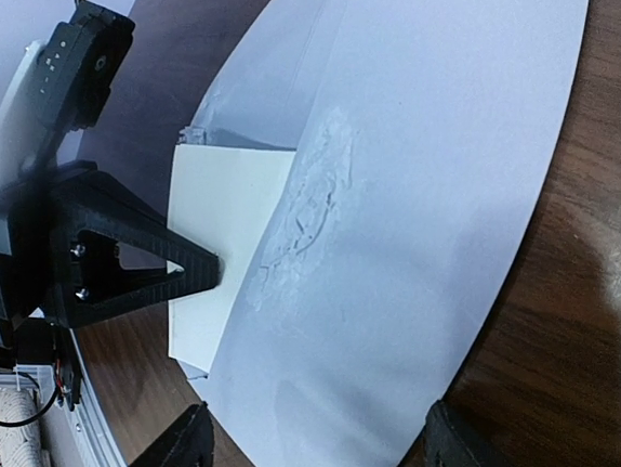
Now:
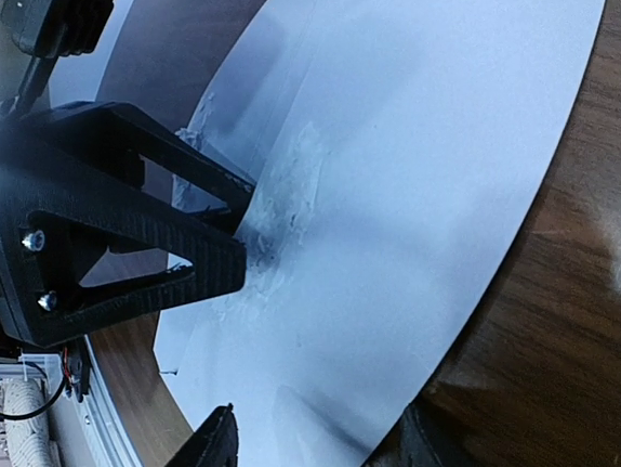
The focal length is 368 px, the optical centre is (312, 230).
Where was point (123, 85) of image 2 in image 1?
[112, 111]
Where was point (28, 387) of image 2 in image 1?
[21, 397]
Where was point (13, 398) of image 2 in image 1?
[6, 407]
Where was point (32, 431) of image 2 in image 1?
[25, 439]
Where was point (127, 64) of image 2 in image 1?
[116, 91]
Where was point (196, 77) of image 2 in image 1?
[175, 115]
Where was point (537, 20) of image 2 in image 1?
[458, 82]
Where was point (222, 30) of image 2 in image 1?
[198, 72]
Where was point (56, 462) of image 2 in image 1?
out of view
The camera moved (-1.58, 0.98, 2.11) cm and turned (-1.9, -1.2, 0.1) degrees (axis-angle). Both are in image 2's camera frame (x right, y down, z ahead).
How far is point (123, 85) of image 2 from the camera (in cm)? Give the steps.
Same point in image 1: (112, 111)
Lens distortion: too large to triangulate
Depth ≈ 32.8 cm
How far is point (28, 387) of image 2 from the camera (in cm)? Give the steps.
Same point in image 1: (21, 397)
Lens distortion: too large to triangulate
Depth ≈ 51.9 cm
